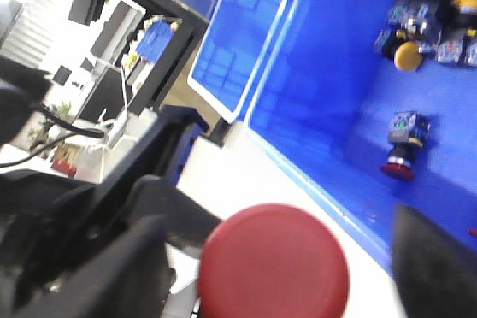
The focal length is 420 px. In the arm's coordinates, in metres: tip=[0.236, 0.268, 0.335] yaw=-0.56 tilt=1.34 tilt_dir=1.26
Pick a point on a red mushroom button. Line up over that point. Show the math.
Red mushroom button: at (273, 273)
Spot straight below the gripper: (281, 242)
Gap right in the image ~ 0.005 m
Gap up in the image ~ -0.014 m
Image right, in the arm's axes = (cos(yaw), sin(yaw)) = (cos(-0.56), sin(-0.56)) = (0.847, -0.531)
Image up, in the arm's axes = (-sin(yaw), cos(yaw)) = (0.531, 0.847)
Move = gap right * image right + gap up * image up = 0.005 * (0.847, -0.531) + (-0.014) * (0.531, 0.847) = (-0.003, -0.015) m
Target = tip + move = (0.236, 0.268) + (-0.003, -0.015) = (0.233, 0.253) m
Distance to move = sqrt((-0.003)**2 + (-0.015)**2) = 0.015 m
Lined up to begin with (within 0.02 m)? 0.015 < 0.02, so yes
